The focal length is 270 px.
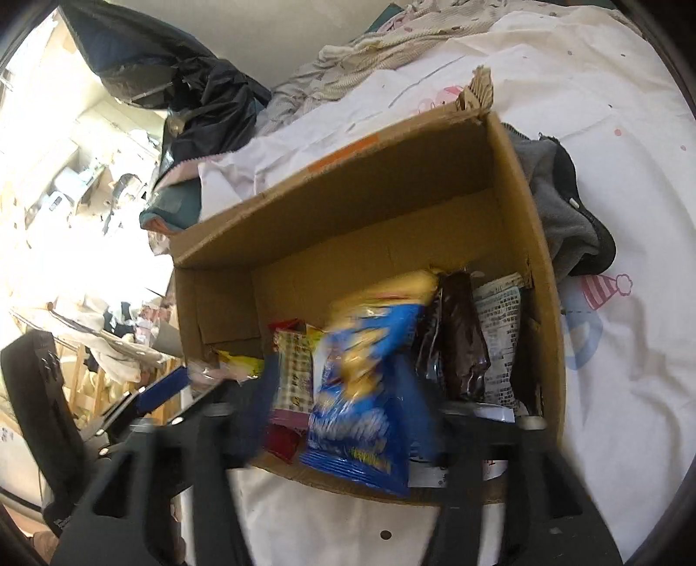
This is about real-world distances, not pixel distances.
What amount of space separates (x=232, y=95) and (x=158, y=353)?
1.445m

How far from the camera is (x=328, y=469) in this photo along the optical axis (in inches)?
4.80

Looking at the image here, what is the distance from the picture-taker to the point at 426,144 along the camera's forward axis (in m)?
0.112

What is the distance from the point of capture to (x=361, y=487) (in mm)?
129

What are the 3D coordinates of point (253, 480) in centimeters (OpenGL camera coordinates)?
(-10.1, -23.1, -25.3)

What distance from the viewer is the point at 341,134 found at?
473 mm

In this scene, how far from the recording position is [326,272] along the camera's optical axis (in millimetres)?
251

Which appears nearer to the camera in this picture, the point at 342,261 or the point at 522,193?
the point at 522,193

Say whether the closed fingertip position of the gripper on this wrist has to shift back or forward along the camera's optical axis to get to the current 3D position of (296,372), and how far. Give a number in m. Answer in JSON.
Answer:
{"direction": "forward", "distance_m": 0.075}

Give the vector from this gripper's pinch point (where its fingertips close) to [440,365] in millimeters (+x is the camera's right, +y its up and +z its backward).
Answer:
(57, -7, -12)

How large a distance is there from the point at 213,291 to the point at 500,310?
26.1cm

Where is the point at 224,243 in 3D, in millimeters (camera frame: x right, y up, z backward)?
(-92, 38, -204)

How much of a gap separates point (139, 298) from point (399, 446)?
271.6 centimetres

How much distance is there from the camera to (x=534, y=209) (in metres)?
0.079

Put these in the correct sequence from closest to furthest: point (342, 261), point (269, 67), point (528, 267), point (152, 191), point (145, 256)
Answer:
1. point (528, 267)
2. point (342, 261)
3. point (152, 191)
4. point (269, 67)
5. point (145, 256)

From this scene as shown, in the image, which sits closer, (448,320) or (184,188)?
(448,320)

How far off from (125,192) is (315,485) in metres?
3.208

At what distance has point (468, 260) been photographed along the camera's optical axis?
182 millimetres

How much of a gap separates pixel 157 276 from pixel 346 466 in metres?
2.870

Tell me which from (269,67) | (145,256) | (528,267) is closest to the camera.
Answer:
(528,267)

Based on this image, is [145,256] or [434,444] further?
[145,256]

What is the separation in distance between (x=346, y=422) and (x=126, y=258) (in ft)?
9.341

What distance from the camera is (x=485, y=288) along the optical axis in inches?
5.82

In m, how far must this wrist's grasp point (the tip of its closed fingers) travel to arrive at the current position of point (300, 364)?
0.092

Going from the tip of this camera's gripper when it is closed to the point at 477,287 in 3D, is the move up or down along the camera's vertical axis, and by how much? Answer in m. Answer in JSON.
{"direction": "up", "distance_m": 0.038}

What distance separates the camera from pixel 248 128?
2.136 feet

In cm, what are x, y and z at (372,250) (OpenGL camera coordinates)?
(3.0, 3.3, -22.5)
